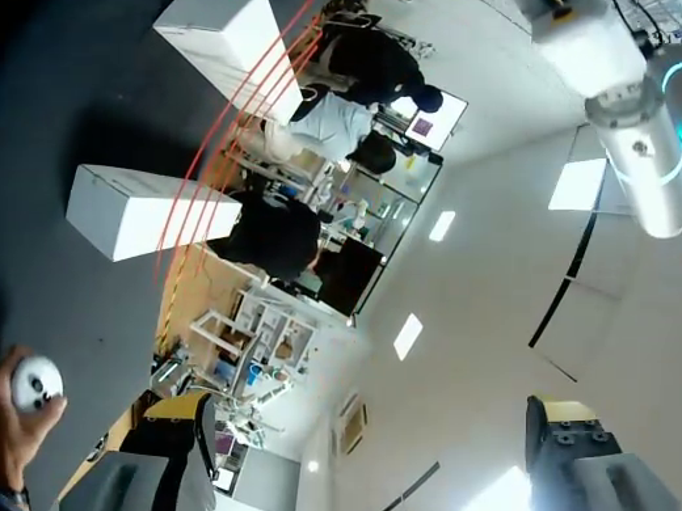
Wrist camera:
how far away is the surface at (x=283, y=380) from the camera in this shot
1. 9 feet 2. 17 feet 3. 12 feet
1
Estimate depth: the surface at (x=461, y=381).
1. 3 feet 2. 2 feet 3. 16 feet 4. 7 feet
4
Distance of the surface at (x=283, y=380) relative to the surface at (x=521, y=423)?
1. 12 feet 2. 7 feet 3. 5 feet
2
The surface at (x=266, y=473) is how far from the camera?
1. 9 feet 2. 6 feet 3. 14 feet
3
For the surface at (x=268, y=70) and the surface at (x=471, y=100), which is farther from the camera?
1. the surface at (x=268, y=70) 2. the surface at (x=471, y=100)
2
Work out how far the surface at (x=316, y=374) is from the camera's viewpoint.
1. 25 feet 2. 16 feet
2
